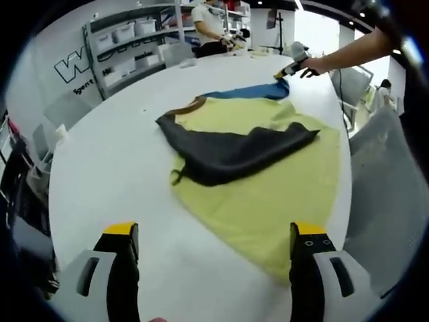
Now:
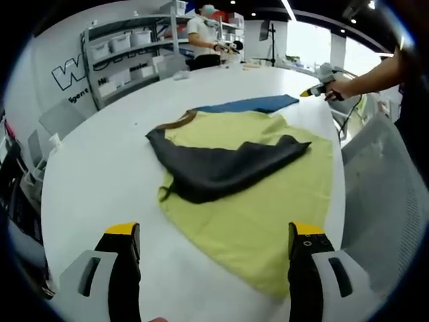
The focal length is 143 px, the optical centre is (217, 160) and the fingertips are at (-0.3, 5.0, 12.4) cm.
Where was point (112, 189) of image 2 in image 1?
[122, 175]
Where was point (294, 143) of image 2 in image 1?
[303, 131]
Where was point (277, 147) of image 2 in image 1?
[286, 133]
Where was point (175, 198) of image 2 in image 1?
[187, 182]
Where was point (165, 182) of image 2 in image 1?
[177, 165]
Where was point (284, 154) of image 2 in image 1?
[293, 141]
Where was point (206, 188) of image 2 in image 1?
[217, 172]
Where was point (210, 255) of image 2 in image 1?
[221, 237]
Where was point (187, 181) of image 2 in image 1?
[199, 165]
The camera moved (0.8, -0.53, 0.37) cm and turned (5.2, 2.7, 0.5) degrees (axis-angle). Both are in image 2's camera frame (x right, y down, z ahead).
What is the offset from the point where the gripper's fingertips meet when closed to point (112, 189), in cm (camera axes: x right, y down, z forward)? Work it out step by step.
In image 1: (122, 175)
Lens distortion: too large to triangulate
Depth ~ 22.4 cm
Right of the camera ~ -20.9 cm
Down from the camera ~ 5.7 cm
Offset = (right, down, depth) - fingertips = (-20.9, 5.7, 22.4) - (-0.3, 5.0, 12.4) = (-20.6, 0.7, 10.0) cm
Is that point where the fingertips would close? no
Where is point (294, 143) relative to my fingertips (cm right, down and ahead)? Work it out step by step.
In image 1: (303, 131)
Lens distortion: too large to triangulate
Depth ~ 27.4 cm
Right of the camera ~ 16.7 cm
Down from the camera ~ -3.6 cm
Offset = (right, down, depth) - fingertips = (16.7, -3.6, 27.4) - (-0.3, 5.0, 12.4) = (17.0, -8.6, 15.0) cm
Is that point where the fingertips would close? no
